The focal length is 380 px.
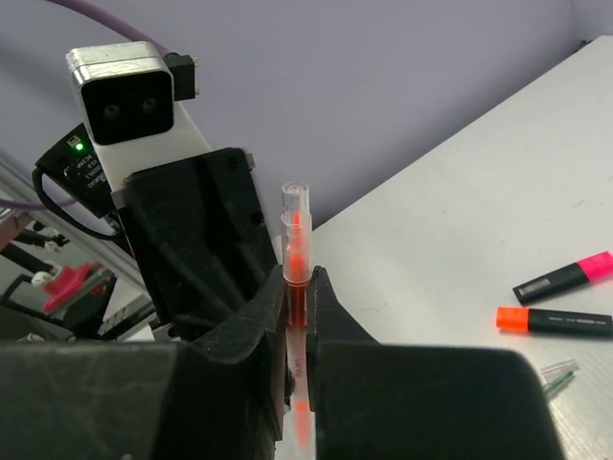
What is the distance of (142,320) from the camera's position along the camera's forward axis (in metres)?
0.959

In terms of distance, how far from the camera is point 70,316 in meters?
1.399

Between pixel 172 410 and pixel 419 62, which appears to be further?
pixel 419 62

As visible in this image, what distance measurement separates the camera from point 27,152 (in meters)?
0.592

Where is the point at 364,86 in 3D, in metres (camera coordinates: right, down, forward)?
(0.093, -0.263, 0.703)

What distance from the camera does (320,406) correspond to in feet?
0.101

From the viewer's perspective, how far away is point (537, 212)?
50.9cm

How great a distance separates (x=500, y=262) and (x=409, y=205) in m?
0.211

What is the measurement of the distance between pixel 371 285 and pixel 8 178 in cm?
60.0

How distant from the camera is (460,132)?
0.735m

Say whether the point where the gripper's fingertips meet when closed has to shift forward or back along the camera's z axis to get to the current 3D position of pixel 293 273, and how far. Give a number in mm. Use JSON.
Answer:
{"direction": "back", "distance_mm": 32}

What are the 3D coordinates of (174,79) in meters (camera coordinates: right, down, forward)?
(-0.071, -0.075, 0.188)

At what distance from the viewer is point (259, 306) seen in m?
0.100

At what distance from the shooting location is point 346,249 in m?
0.679

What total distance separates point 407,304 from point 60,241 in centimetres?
117.1

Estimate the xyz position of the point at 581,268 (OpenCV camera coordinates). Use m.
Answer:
(0.294, 0.046, 0.409)

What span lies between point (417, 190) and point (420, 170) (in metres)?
0.059

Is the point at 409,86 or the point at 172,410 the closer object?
the point at 172,410

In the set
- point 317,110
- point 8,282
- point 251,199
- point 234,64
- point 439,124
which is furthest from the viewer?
point 8,282

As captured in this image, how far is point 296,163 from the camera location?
0.746 meters

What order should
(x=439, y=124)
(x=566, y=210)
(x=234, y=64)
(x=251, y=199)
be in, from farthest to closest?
(x=439, y=124) → (x=234, y=64) → (x=566, y=210) → (x=251, y=199)

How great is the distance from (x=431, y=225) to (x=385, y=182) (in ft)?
0.615

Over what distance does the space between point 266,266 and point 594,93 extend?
67.9 cm

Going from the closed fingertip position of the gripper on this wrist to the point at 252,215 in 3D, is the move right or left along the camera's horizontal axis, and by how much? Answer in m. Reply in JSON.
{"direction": "left", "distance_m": 0.027}

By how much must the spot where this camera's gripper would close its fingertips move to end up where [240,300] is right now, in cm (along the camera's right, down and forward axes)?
(-3.0, 1.6, 3.0)

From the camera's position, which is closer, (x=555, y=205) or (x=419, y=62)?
(x=555, y=205)

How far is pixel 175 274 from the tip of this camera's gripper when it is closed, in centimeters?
7.5
